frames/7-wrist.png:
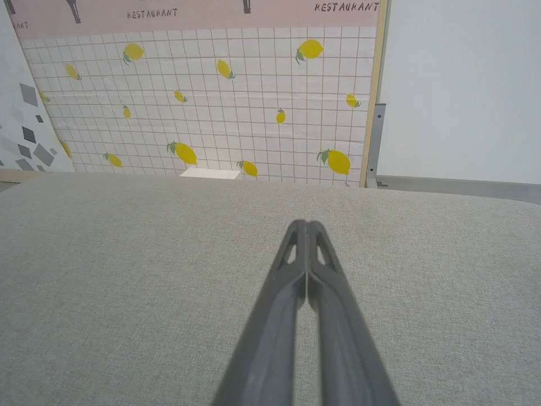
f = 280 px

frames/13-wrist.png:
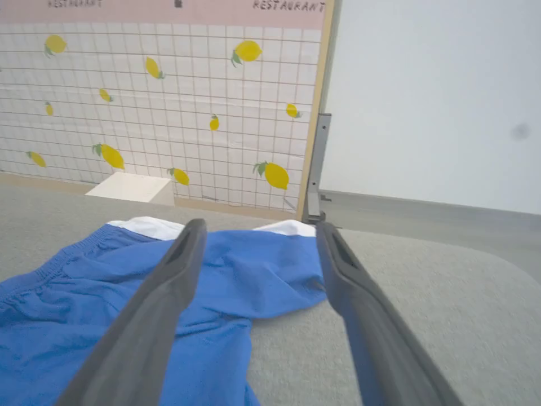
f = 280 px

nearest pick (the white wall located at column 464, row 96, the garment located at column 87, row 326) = the garment
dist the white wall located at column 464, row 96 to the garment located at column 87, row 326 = 110.6 centimeters
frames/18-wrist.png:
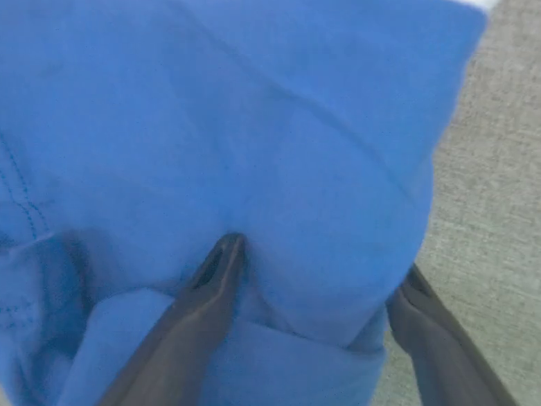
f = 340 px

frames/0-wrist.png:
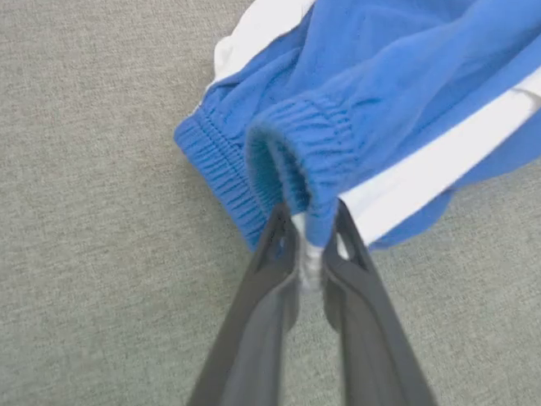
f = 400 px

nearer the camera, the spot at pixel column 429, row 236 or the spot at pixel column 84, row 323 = the spot at pixel column 84, row 323
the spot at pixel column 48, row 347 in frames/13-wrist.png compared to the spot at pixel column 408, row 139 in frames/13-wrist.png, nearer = the spot at pixel column 48, row 347 in frames/13-wrist.png
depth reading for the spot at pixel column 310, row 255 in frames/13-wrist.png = 30.5 centimeters
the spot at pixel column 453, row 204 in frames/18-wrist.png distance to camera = 9.9 centimeters
